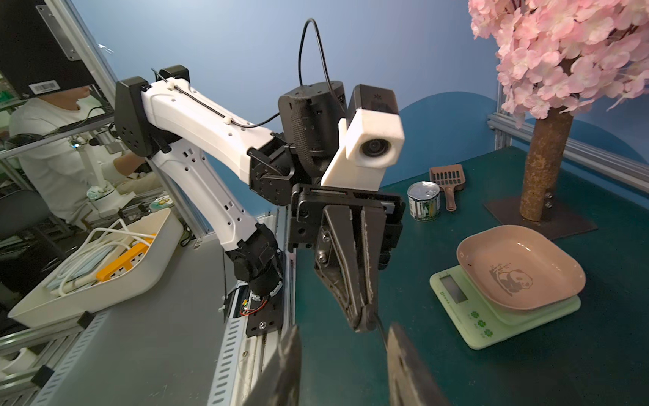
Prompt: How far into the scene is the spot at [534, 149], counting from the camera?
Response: approximately 45.4 centimetres

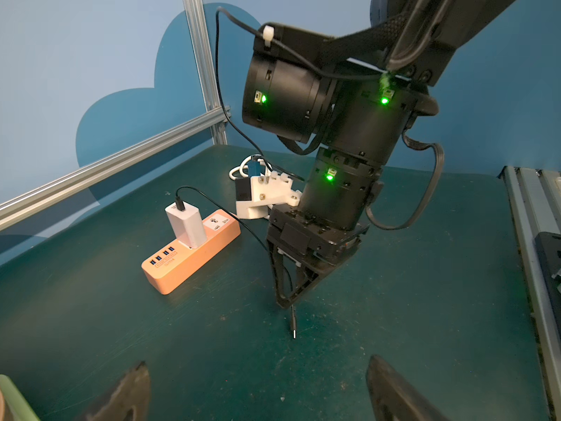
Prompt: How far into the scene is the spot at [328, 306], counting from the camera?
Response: approximately 27.4 centimetres

